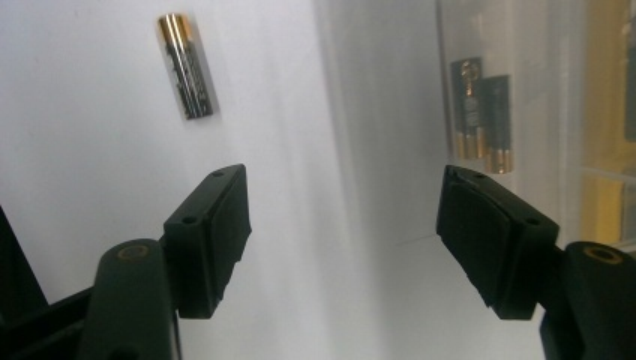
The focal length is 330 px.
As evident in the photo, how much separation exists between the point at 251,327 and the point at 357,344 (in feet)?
0.244

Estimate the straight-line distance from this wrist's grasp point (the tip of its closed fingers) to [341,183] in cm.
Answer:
8.3

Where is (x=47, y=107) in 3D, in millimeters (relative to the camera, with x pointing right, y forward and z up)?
(-137, 164, 37)

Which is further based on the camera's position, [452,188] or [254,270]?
[254,270]

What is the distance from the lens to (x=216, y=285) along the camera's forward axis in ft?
0.255

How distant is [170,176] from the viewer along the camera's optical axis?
180 millimetres

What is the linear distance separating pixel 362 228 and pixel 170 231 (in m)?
0.148

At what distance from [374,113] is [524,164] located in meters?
0.105

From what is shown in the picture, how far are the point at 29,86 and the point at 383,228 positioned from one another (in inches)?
8.09

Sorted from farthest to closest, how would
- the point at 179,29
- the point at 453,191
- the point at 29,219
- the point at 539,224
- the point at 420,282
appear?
the point at 420,282 > the point at 29,219 > the point at 179,29 > the point at 453,191 > the point at 539,224

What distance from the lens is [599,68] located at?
18.3 cm

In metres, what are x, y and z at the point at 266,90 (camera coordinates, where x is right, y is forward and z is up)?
(-0.028, 0.177, 0.048)

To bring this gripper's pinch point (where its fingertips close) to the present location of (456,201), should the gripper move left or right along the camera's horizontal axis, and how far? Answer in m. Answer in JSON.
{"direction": "right", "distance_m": 0.031}

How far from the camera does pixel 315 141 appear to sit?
187 mm

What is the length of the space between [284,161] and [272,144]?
0.012m

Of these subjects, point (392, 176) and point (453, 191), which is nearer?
point (453, 191)

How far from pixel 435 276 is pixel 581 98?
14.1 centimetres

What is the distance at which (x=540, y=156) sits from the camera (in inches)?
8.13

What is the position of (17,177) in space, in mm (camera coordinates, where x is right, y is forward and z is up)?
(-158, 171, 1)

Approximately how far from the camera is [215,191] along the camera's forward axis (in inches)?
3.38

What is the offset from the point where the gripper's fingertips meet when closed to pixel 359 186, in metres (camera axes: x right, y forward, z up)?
(0.016, 0.085, 0.002)

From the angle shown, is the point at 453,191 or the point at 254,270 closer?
the point at 453,191

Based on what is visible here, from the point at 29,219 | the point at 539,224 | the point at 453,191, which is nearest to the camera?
the point at 539,224

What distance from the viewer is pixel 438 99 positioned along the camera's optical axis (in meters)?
0.191

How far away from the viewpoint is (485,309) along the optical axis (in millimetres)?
230

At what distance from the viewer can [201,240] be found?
2.82 inches

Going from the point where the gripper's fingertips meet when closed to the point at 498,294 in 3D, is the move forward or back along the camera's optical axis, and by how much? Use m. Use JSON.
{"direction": "back", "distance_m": 0.035}
